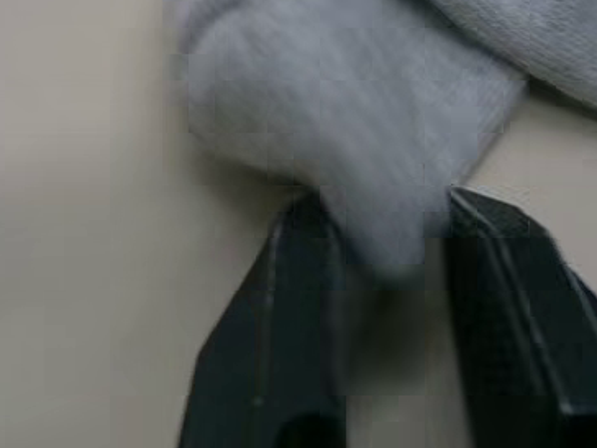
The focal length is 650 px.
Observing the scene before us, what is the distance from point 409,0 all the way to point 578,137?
3.6 centimetres

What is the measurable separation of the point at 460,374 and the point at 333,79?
4.1cm

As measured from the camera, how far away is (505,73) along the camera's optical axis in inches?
4.24

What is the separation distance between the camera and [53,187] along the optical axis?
4.12 inches

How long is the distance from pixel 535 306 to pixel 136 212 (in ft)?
0.194

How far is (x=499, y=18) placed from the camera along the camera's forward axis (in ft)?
0.336

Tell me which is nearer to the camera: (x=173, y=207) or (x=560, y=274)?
(x=560, y=274)

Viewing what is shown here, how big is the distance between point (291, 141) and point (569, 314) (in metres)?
0.036

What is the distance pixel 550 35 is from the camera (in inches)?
4.06

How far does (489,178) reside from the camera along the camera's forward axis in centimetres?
10.1

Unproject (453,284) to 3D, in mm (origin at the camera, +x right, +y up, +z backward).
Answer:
(19, -7, -79)

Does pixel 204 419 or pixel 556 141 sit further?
pixel 556 141

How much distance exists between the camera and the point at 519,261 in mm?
71

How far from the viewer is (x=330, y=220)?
7.4 centimetres

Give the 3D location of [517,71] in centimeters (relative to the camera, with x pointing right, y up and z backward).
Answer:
(3.8, 2.6, -10.9)

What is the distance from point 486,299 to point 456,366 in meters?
0.016

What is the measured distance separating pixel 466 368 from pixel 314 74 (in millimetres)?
39

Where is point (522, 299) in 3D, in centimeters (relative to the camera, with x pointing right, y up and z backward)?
(2.3, -0.8, -6.7)

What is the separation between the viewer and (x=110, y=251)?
0.097m

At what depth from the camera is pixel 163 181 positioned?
0.099 metres
